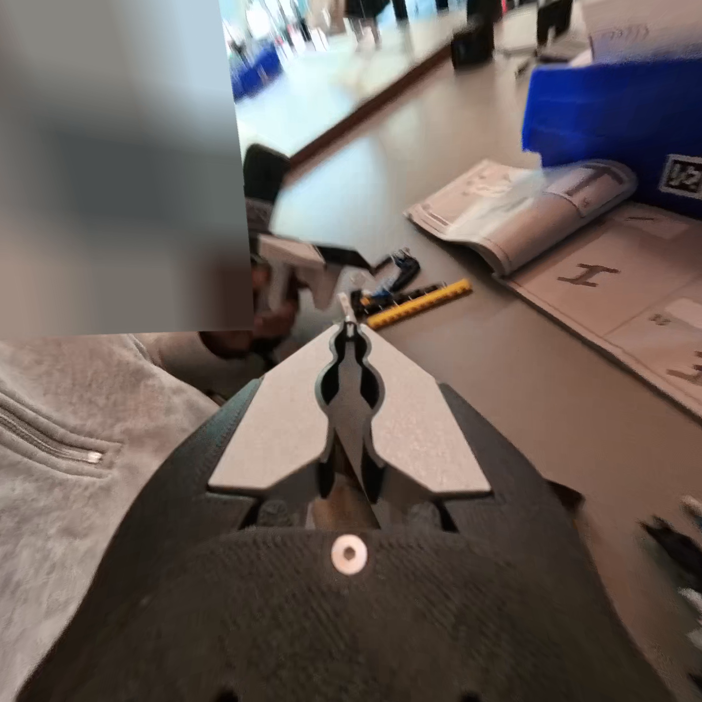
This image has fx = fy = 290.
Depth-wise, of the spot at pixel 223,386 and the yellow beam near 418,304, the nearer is the yellow beam near 418,304.
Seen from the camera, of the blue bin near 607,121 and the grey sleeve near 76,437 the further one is the blue bin.
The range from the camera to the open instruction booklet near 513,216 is 264 mm.
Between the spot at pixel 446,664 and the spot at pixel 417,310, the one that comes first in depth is the spot at pixel 446,664.
